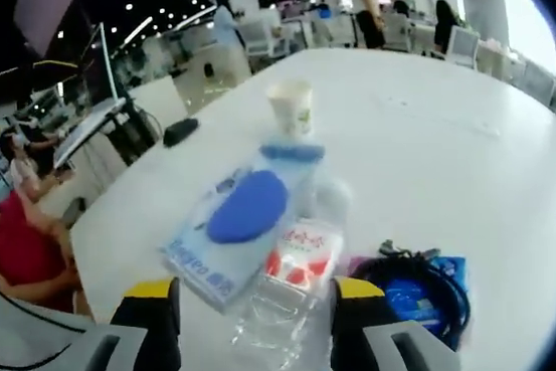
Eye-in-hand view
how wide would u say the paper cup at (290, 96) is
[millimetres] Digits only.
56
